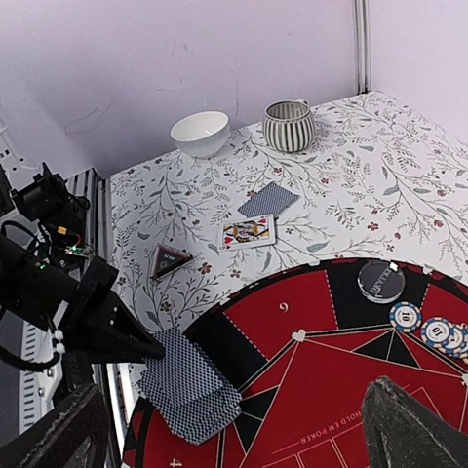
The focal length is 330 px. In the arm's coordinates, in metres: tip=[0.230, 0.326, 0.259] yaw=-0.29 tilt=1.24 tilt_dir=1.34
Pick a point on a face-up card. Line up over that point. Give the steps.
Face-up card: at (250, 233)
Where the gripper would land: (281, 467)
Gap right in the image ~ -0.017 m
Gap up in the image ~ 0.315 m
Image right, in the arm's axes = (cos(yaw), sin(yaw)) = (cos(-0.29), sin(-0.29)) = (0.958, -0.286)
Image up, in the arm's axes = (-sin(yaw), cos(yaw)) = (0.286, 0.958)
Move = gap right * image right + gap up * image up = -0.017 * (0.958, -0.286) + 0.315 * (0.286, 0.958) = (0.074, 0.307) m
Goal = tip + move = (0.230, 0.326) + (0.074, 0.307) = (0.304, 0.633) m
Distance to move = sqrt(0.074**2 + 0.307**2) = 0.316 m
Lined up before the move (within 0.02 m)? 0.316 >= 0.02, so no
